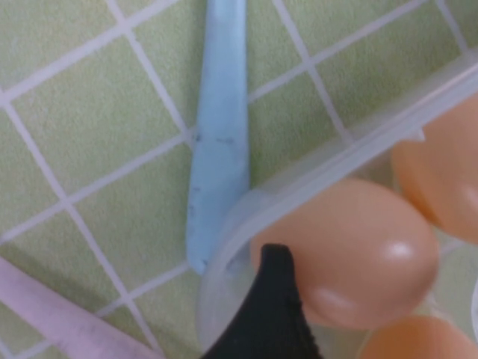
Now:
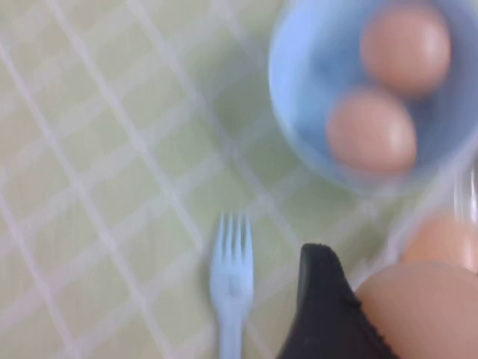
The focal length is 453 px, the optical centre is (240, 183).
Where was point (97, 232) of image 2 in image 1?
out of view
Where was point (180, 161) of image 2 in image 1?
out of view
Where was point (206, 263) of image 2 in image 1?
out of view
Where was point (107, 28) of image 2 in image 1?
out of view
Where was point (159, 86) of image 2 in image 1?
out of view
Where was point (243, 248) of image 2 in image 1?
out of view
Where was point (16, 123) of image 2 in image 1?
out of view
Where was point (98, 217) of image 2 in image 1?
out of view
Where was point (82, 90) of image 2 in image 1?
out of view
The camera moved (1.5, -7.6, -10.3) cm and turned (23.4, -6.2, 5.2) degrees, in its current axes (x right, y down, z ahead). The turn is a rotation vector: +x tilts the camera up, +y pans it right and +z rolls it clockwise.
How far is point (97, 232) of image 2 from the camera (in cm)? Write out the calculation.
In image 1: out of view, so can't triangulate
Depth ~ 31.1 cm
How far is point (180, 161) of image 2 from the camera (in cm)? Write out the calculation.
In image 1: out of view, so can't triangulate
Depth ~ 31.5 cm
